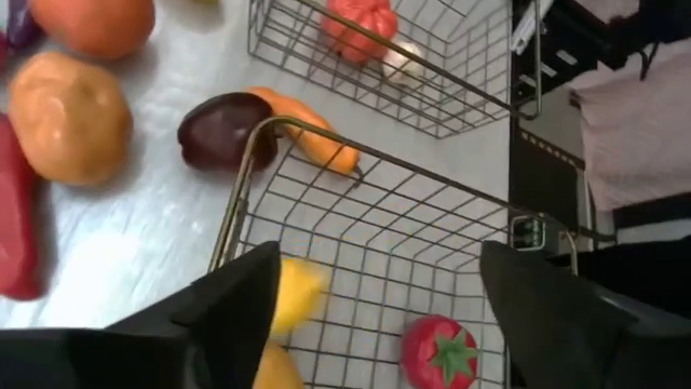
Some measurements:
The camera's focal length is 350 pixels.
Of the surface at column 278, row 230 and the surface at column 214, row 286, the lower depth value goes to the surface at column 214, row 286.
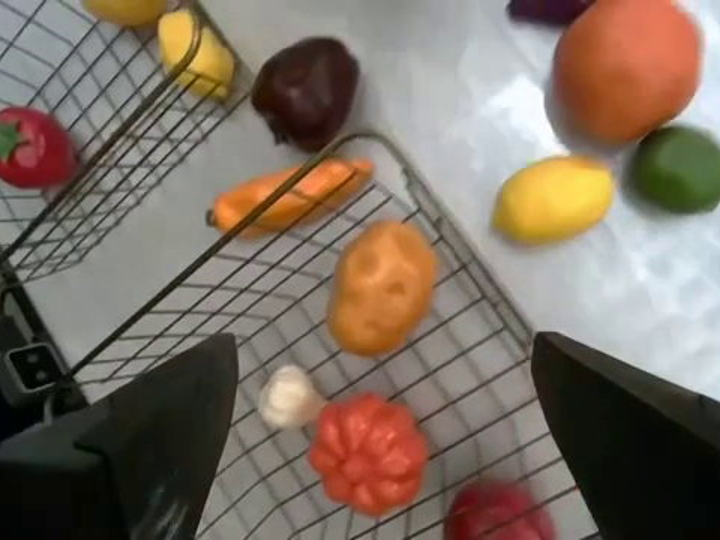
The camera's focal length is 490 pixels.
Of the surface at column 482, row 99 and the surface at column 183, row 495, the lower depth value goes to the surface at column 183, row 495.
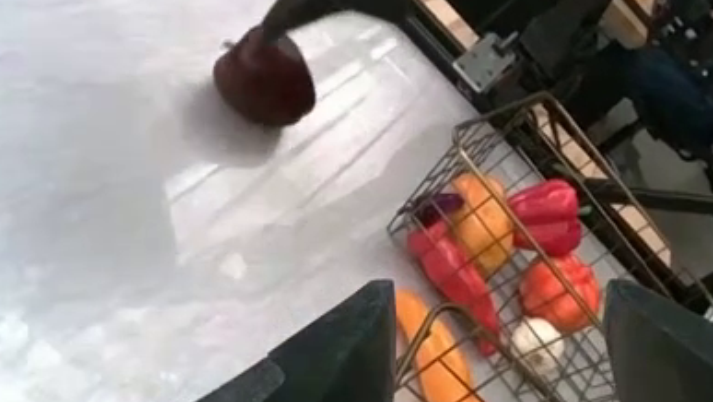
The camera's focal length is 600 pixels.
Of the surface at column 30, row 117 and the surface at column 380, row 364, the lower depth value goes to the surface at column 380, row 364.
